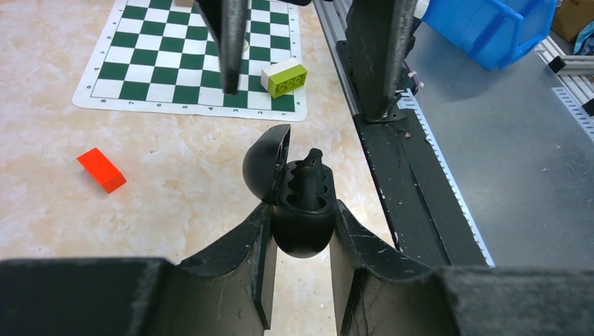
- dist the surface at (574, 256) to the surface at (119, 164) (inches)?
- 25.3 in
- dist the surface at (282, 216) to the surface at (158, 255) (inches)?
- 11.5 in
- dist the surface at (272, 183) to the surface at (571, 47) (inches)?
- 129.6 in
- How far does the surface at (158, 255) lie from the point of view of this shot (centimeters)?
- 34.1 cm
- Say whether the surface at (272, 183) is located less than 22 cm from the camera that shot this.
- Yes
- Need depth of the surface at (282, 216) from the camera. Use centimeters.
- 10.8 cm
